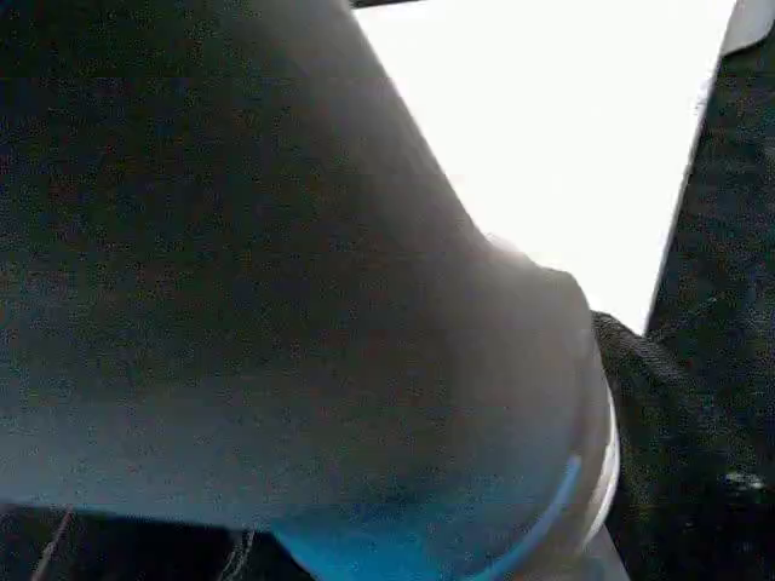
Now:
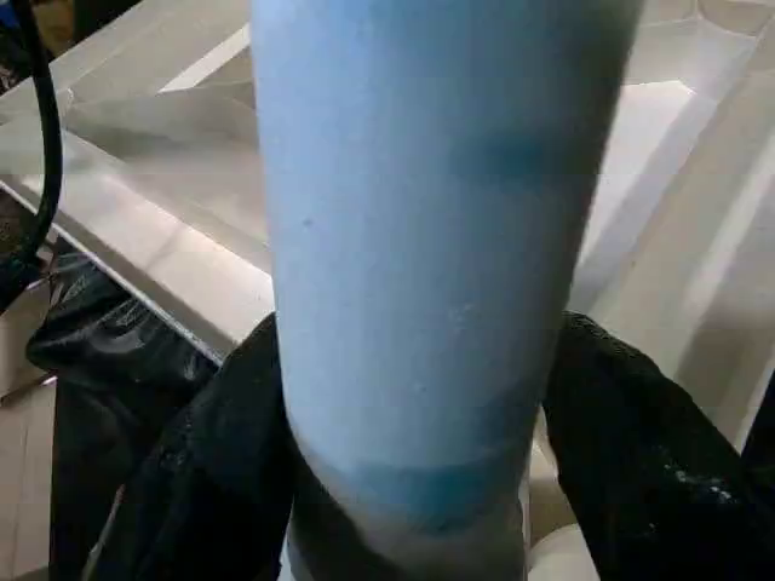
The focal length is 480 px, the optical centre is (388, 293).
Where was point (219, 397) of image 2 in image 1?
on the gripper
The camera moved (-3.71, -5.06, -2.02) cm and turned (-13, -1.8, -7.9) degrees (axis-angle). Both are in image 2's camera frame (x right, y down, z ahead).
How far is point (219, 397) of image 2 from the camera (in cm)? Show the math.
In image 1: it moves with the camera, so can't triangulate
Depth by eye ~ 7.2 cm
